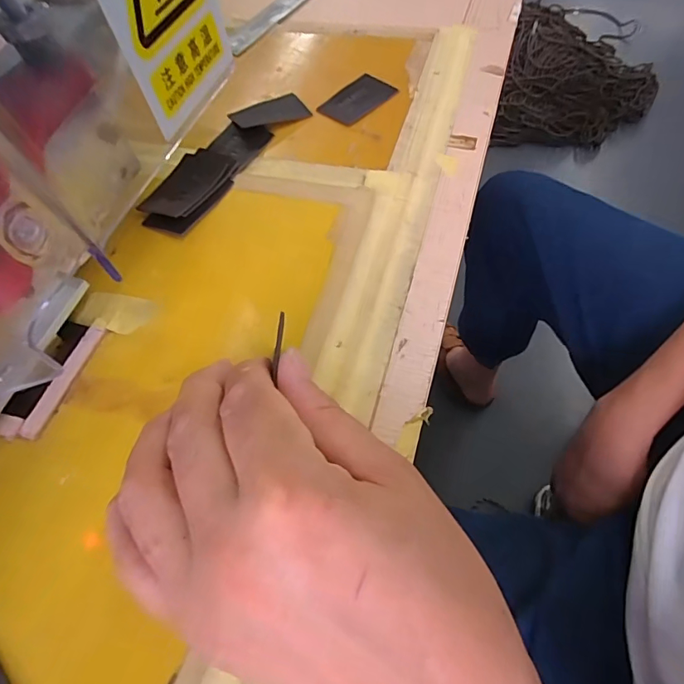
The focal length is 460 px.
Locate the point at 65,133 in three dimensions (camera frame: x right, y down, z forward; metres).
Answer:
(-0.143, -0.108, 0.248)

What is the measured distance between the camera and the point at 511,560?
1.257 feet

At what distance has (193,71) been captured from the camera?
0.245 metres

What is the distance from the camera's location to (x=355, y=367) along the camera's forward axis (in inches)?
9.20

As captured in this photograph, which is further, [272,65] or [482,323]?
[482,323]

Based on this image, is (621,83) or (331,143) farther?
(621,83)

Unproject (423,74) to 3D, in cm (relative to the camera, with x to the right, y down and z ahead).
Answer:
(6.3, -20.8, 35.5)

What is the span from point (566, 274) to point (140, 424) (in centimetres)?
44.7

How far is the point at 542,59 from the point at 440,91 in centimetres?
152.5

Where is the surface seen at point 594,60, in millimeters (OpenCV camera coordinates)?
(858, -954, 1519)

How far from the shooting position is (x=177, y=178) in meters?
0.309

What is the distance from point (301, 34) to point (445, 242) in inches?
10.52

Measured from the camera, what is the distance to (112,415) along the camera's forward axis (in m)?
0.231

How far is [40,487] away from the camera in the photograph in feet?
0.713

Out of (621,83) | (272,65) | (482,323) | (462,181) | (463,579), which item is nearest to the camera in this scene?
(463,579)

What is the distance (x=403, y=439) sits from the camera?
0.216m

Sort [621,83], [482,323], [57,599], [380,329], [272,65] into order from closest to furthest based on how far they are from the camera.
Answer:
[57,599] → [380,329] → [272,65] → [482,323] → [621,83]

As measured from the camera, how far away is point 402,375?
0.762 ft

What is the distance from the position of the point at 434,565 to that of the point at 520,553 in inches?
11.93

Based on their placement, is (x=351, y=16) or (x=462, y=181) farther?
(x=351, y=16)

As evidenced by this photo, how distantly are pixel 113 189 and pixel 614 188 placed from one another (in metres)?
1.726

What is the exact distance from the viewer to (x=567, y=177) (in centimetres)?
151.0

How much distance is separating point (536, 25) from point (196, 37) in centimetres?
178.8
